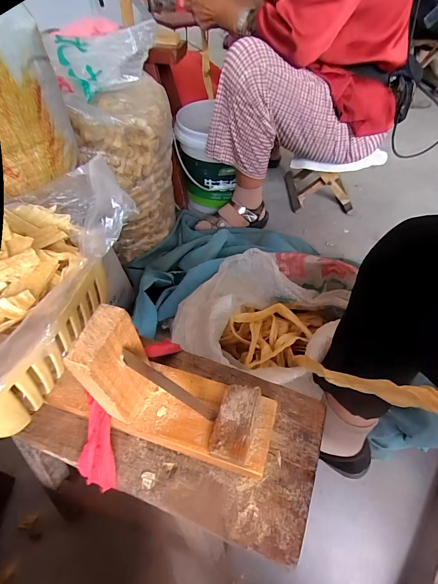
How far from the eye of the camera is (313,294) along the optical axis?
614mm

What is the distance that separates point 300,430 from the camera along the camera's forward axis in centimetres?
26.7

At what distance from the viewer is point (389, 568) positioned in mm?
471

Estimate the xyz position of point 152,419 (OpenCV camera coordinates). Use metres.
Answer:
(-0.053, 0.102, 0.252)

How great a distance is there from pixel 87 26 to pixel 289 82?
55.6cm

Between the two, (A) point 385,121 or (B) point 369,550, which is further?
(A) point 385,121

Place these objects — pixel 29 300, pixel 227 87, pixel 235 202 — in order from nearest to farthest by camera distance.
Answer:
pixel 29 300
pixel 227 87
pixel 235 202

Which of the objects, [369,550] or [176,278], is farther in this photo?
[176,278]

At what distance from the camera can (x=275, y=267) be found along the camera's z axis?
634 mm

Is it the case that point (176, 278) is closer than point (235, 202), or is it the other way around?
point (176, 278)

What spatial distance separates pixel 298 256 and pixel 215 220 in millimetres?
398

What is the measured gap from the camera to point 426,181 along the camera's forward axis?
3.971 feet

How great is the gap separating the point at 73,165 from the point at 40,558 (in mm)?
595

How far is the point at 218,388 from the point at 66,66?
2.288 ft

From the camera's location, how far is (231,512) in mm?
230

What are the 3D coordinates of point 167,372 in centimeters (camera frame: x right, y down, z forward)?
(-4.5, 7.1, 27.7)

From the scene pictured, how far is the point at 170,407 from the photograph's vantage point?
258mm

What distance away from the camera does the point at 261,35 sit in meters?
0.65

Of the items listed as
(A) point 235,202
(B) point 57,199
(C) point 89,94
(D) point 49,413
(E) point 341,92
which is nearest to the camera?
(D) point 49,413

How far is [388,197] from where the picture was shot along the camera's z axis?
118.7 cm

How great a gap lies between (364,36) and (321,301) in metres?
0.57

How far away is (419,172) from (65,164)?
1284mm

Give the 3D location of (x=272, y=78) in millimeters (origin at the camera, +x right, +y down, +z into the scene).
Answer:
(112, -444, 668)
